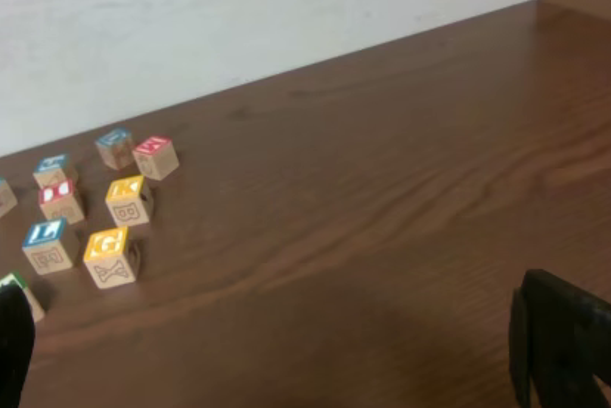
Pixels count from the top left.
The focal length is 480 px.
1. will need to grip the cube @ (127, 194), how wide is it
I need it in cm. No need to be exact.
The cube @ (127, 194): about 4 cm.
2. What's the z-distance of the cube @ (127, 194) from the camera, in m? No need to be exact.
Depth: 0.40 m.
